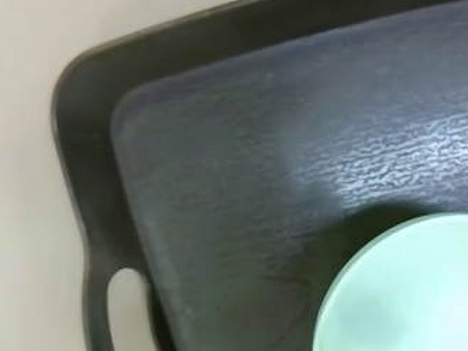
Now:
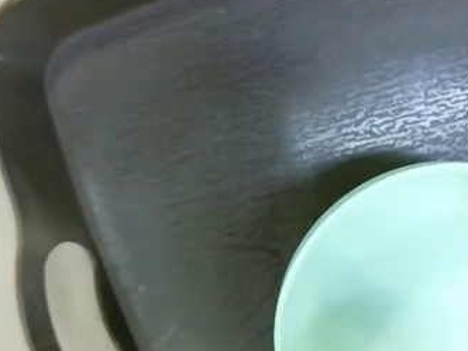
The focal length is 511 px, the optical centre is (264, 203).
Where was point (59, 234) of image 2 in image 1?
[120, 261]
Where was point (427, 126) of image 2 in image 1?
[439, 180]
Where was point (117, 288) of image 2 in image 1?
[167, 310]
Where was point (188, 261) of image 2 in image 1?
[231, 289]
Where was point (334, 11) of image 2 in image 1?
[366, 80]
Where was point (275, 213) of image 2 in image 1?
[309, 250]
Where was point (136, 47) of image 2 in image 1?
[195, 102]
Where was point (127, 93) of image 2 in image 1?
[186, 142]
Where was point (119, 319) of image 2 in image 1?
[166, 337]
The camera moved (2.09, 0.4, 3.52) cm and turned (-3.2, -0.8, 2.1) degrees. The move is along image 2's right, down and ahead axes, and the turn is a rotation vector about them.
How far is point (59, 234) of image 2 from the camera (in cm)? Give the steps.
Same point in image 1: (120, 261)
Lens distortion: too large to triangulate
Depth by eye: about 20.6 cm
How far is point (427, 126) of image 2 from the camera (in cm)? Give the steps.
Same point in image 1: (439, 180)
Lens distortion: too large to triangulate
Depth by eye: about 20.4 cm
